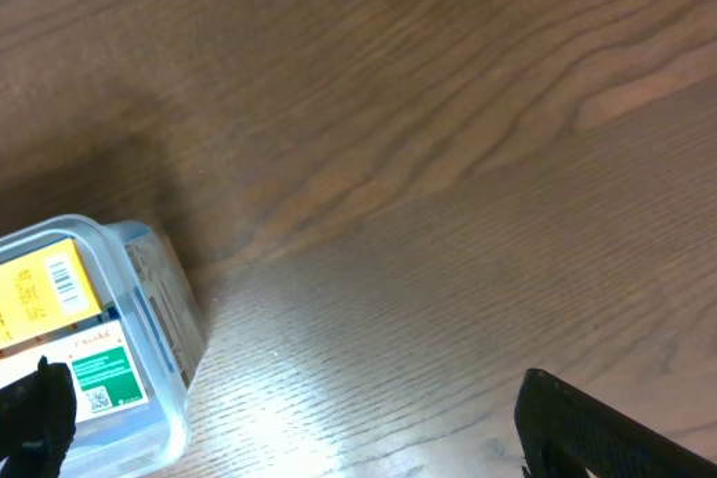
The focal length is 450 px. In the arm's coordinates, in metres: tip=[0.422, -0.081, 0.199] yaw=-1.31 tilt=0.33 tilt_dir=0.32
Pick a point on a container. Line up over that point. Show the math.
Container: pixel (130, 441)
Spot straight below the gripper: (302, 259)
Error right in the image ~ -0.098 m
Error up in the image ~ -0.098 m
Image right, in the arm's axes = (cos(yaw), sin(yaw)) = (cos(-1.31), sin(-1.31)) = (0.258, -0.966)
Image up, in the arm's axes = (-sin(yaw), cos(yaw)) = (0.966, 0.258)
Move = error right * image right + error up * image up = -0.098 * (0.258, -0.966) + (-0.098) * (0.966, 0.258) = (-0.120, 0.069) m
Goal = tip + move = (0.422, -0.081) + (-0.120, 0.069) = (0.302, -0.012) m
Distance to move = sqrt((-0.120)**2 + 0.069**2) = 0.138 m
Lined up before the move (within 0.02 m)? 0.138 >= 0.02, so no
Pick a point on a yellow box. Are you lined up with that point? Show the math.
Yellow box: pixel (29, 296)
Spot straight below the gripper: (302, 259)
Error right in the image ~ -0.133 m
Error up in the image ~ -0.006 m
Image right, in the arm's axes = (cos(yaw), sin(yaw)) = (cos(-1.31), sin(-1.31)) = (0.258, -0.966)
Image up, in the arm's axes = (-sin(yaw), cos(yaw)) = (0.966, 0.258)
Move = error right * image right + error up * image up = -0.133 * (0.258, -0.966) + (-0.006) * (0.966, 0.258) = (-0.040, 0.127) m
Goal = tip + move = (0.422, -0.081) + (-0.040, 0.127) = (0.382, 0.046) m
Distance to move = sqrt((-0.040)**2 + 0.127**2) = 0.133 m
Lined up (within 0.02 m)? 0.133 >= 0.02, so no
